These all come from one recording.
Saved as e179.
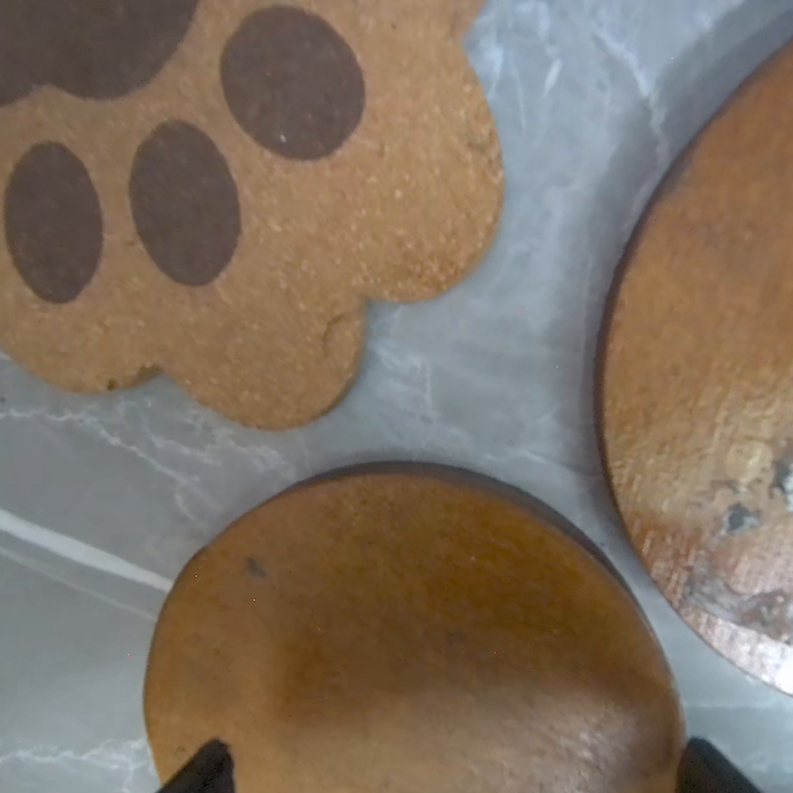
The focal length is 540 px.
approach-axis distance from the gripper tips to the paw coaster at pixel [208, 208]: 4 cm.
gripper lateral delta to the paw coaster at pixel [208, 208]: Left by 4 cm.
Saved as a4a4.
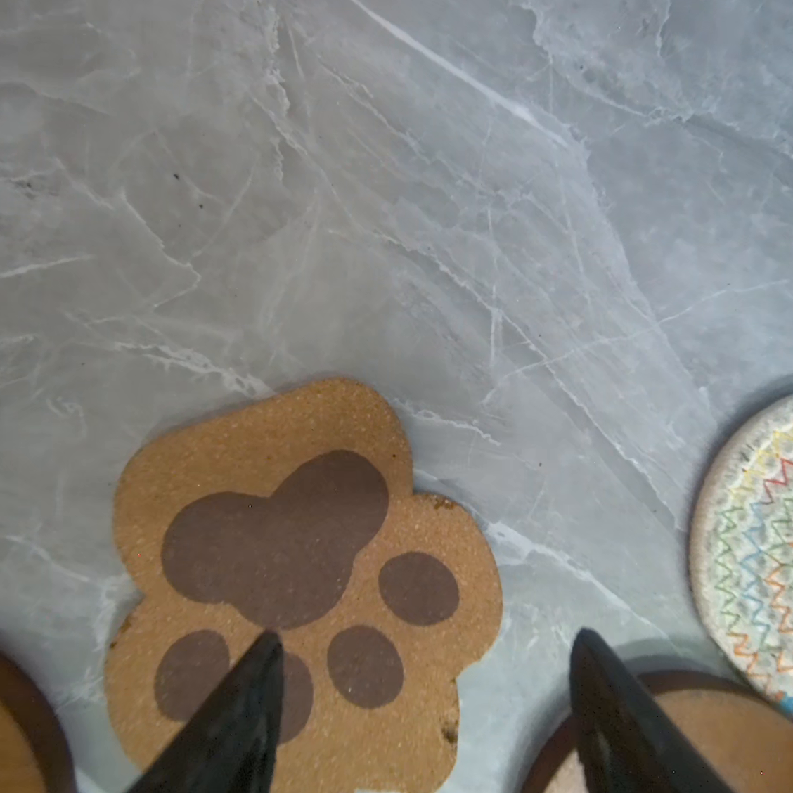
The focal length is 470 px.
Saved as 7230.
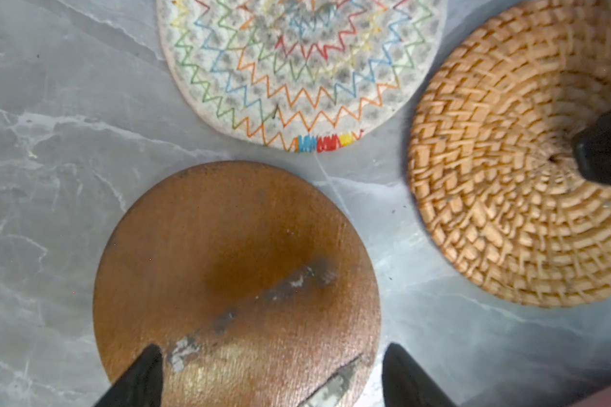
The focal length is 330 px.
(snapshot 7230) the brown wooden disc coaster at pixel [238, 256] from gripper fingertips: 4 cm.
